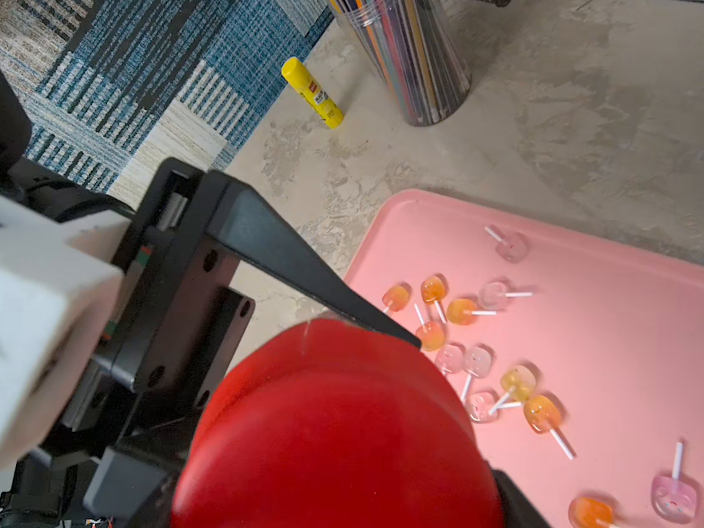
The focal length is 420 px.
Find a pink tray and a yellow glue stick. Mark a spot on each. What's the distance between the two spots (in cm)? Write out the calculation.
Pink tray: at (655, 341), depth ≈ 27.3 cm
Yellow glue stick: at (296, 72), depth ≈ 48.6 cm
Difference across the image ≈ 35.9 cm
Depth difference = 48.6 - 27.3 = 21.3 cm
Total distance = √(difference across the image² + depth difference²) = √(35.9² + 21.3²) = 41.7 cm
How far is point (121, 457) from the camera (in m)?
0.127
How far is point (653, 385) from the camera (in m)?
0.266
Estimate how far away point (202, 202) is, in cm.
14.1
